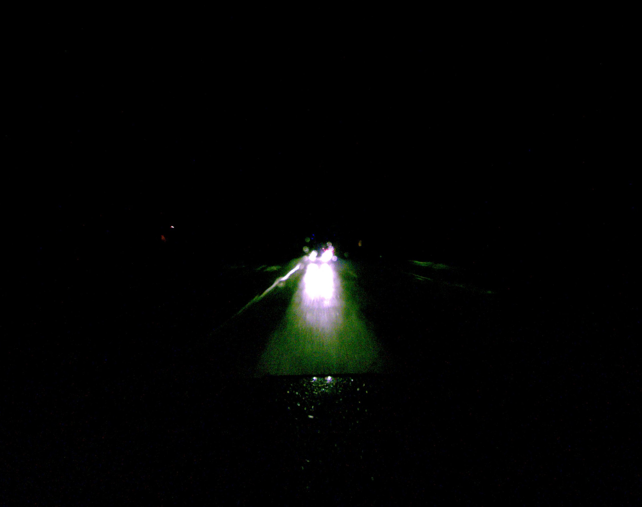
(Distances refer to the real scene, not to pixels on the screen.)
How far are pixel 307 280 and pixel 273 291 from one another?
10.9ft

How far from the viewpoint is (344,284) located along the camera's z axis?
1118 centimetres

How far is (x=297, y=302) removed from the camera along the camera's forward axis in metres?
7.71

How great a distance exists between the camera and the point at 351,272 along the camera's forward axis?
16.2m

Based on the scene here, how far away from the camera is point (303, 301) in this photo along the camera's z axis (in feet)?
25.5

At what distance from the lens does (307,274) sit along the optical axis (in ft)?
51.7

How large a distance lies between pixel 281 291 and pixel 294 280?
362 cm

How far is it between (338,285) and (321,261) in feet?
56.2

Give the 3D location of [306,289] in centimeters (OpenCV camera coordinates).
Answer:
(-58, 147, 1005)

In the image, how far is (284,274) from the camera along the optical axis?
583 inches

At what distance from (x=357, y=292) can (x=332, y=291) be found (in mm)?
991

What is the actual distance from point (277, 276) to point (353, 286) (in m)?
5.08

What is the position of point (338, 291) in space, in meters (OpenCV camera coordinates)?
(0.66, 1.45, 9.34)

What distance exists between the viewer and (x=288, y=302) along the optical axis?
25.4 ft

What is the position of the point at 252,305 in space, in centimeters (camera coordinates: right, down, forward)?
(-194, 148, 703)

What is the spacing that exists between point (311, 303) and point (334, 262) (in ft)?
62.3

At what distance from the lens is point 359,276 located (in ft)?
45.8

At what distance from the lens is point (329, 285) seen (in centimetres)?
1104
